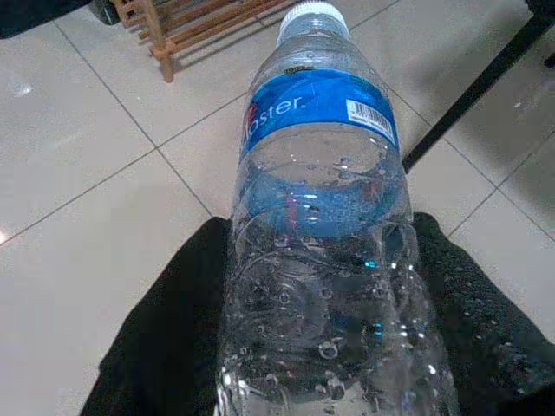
Estimate depth: the surface at (66, 17). Report lengths in millimetres. Reply in plain English.
Roughly 831 mm.

Estimate depth: the surface at (39, 185). Report lengths in millimetres. Reply in plain English.
Roughly 684 mm.

Estimate depth: the surface at (255, 368). Report lengths in millimetres. Reply in plain English.
Roughly 65 mm.

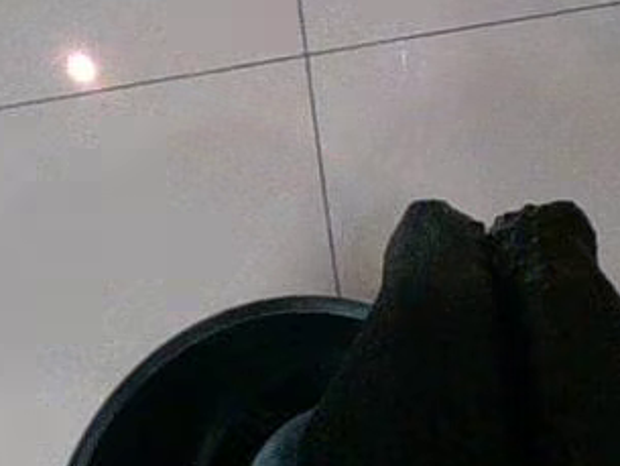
Estimate depth: the surface at (566, 283). Report lengths in millimetres. Reply in plain English.
Roughly 72 mm.

Estimate depth: the surface at (159, 43). Report lengths in millimetres. Reply in plain English.
Roughly 802 mm.

Estimate depth: the surface at (434, 143). Report lengths in millimetres. Reply in plain English.
Roughly 728 mm.

